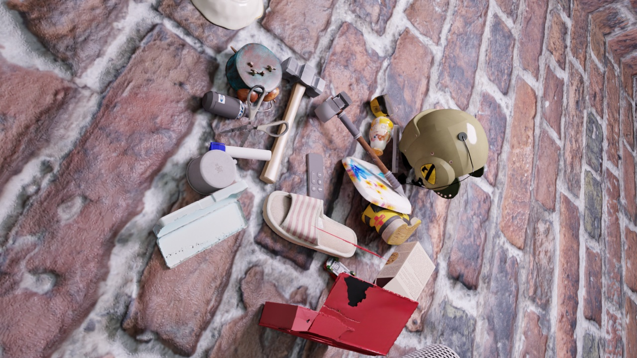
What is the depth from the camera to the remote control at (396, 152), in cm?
130.6
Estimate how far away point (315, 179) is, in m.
1.133
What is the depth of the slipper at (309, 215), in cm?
107.0
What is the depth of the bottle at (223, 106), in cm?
100.2
